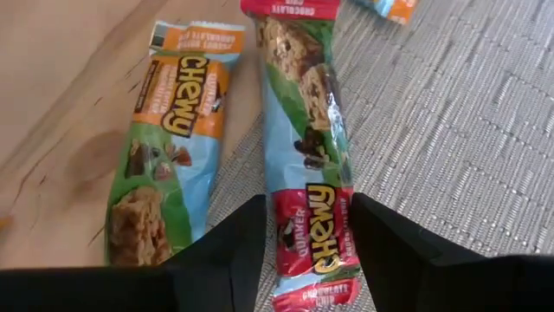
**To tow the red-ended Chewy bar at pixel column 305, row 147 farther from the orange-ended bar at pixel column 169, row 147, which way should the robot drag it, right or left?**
right

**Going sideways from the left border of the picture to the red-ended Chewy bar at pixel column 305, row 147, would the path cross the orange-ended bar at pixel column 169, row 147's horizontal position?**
yes

